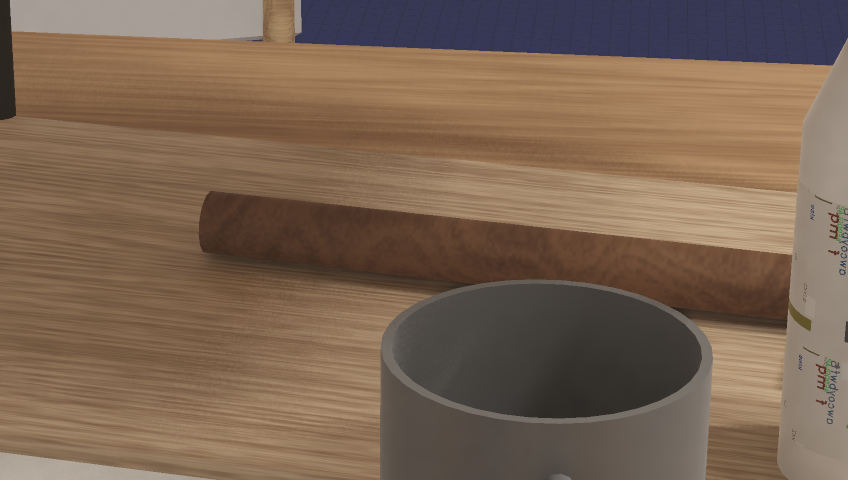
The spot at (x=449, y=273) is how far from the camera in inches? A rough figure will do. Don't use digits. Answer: Thirty-eight inches
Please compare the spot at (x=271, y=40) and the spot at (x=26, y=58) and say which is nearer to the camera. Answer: The spot at (x=26, y=58)
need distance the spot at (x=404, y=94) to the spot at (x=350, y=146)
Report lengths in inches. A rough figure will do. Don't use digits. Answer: Three inches
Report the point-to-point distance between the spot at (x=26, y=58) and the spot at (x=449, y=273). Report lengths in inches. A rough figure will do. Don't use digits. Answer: Fourteen inches
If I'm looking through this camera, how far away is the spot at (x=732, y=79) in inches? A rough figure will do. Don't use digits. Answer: Forty-eight inches
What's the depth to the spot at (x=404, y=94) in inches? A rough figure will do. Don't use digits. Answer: Forty-seven inches
